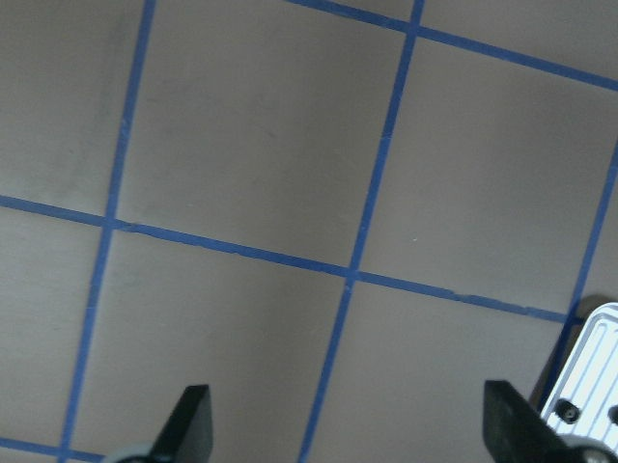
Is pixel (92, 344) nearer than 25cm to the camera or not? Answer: Nope.
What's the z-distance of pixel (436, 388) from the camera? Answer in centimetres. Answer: 47.1cm.
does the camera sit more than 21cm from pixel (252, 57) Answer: Yep.
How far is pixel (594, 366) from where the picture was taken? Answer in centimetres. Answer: 48.1cm.
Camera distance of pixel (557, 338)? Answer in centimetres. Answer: 47.5cm.
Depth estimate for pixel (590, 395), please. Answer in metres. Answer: 0.486m.
